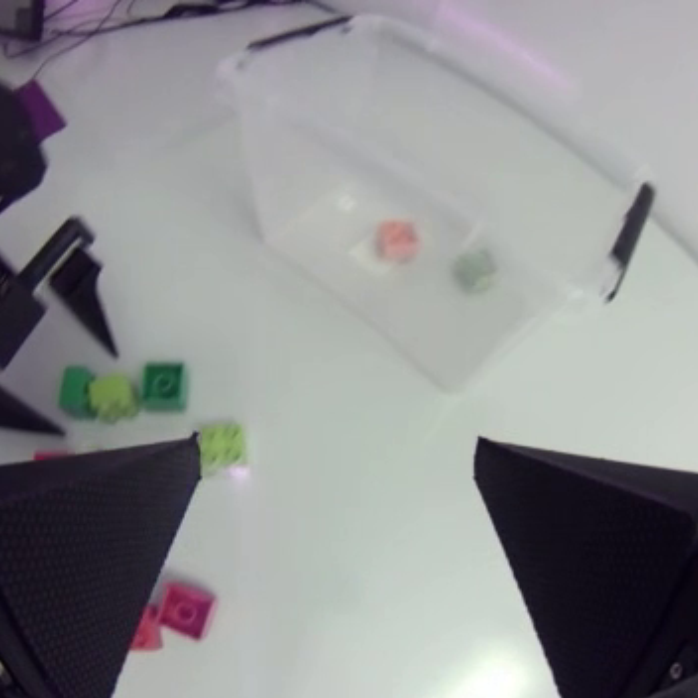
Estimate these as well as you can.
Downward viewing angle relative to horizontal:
61°
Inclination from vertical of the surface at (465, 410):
90°
